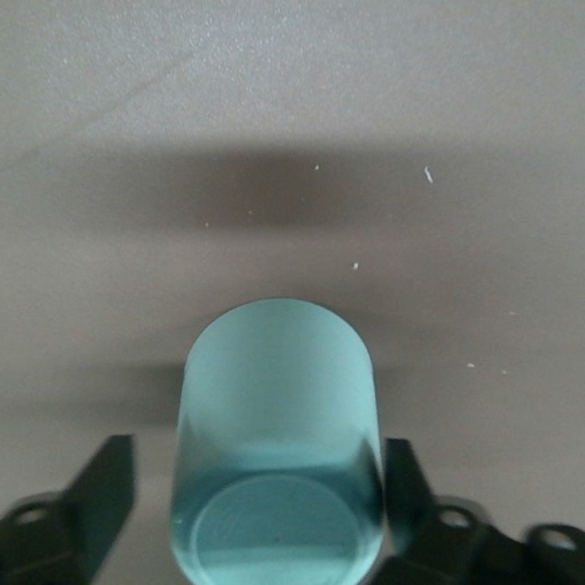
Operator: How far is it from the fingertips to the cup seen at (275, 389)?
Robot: About 30 mm.
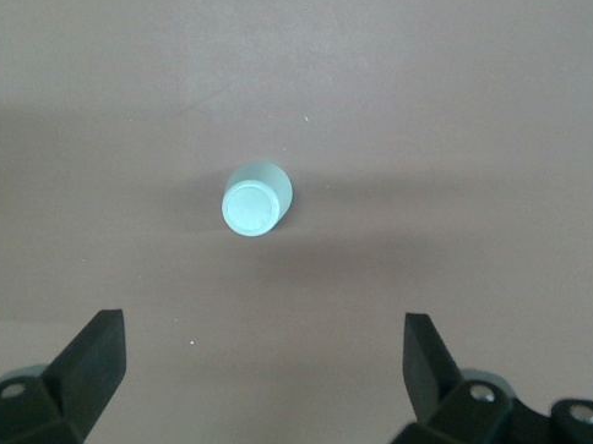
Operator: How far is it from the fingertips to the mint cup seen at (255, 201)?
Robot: About 294 mm.
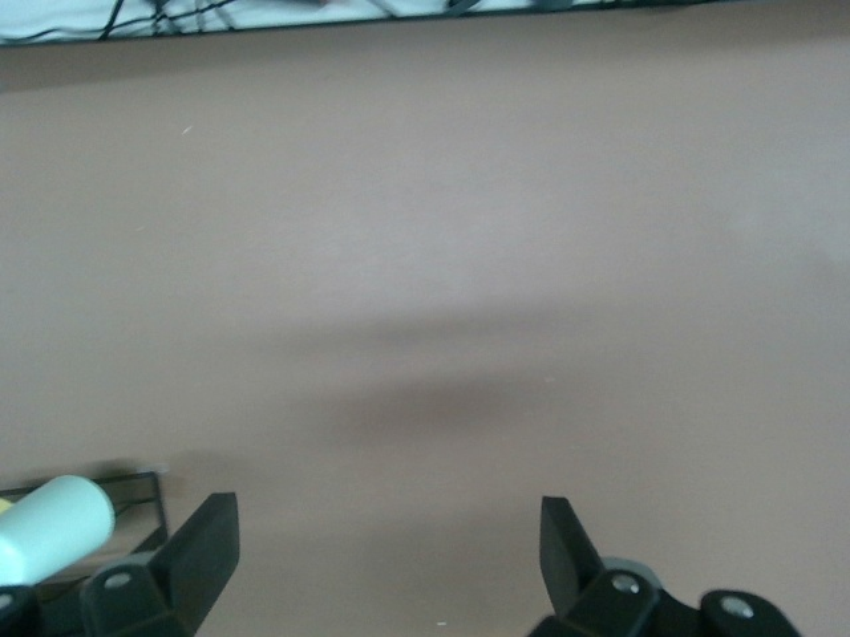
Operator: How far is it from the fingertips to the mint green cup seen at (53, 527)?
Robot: About 404 mm.
